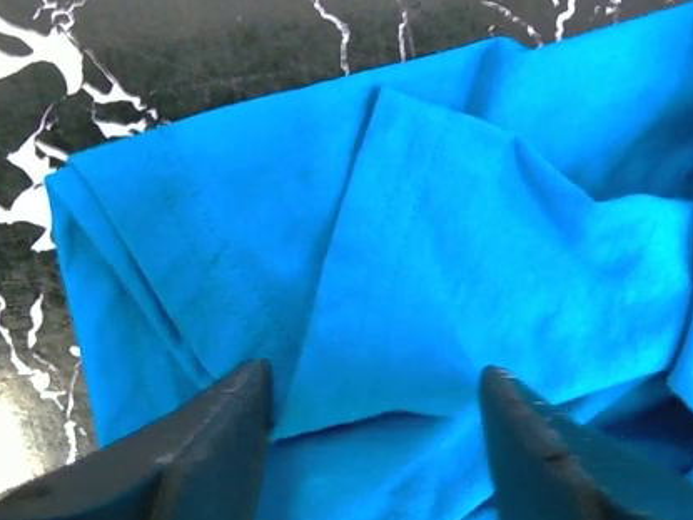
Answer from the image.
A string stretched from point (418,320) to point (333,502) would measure 4.8 cm.
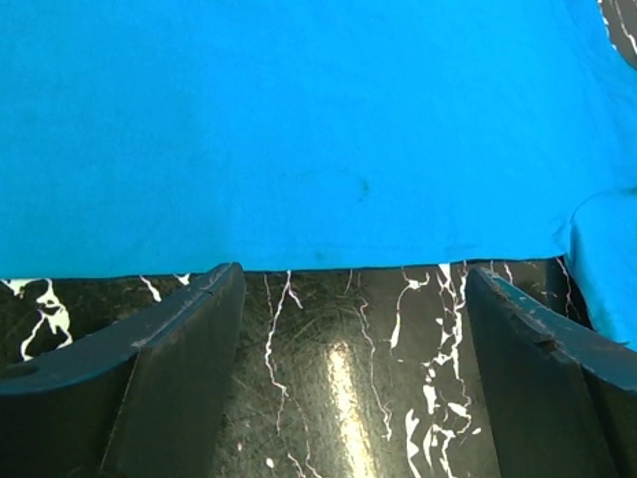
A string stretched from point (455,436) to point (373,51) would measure 23.0 cm.
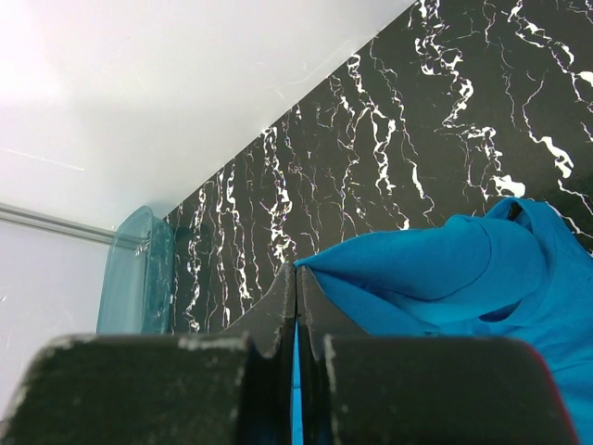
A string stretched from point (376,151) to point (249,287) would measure 31.7 cm.
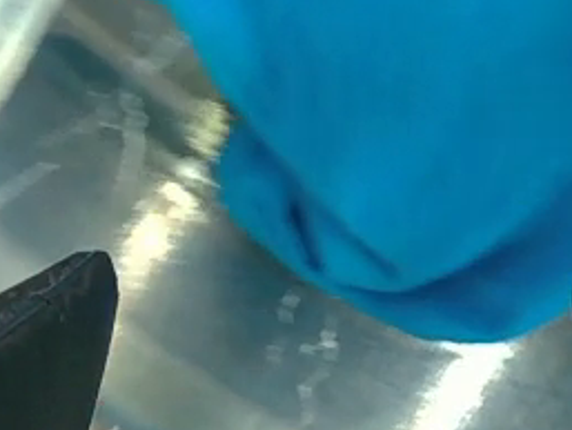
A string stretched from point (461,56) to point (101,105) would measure 10.4 cm.
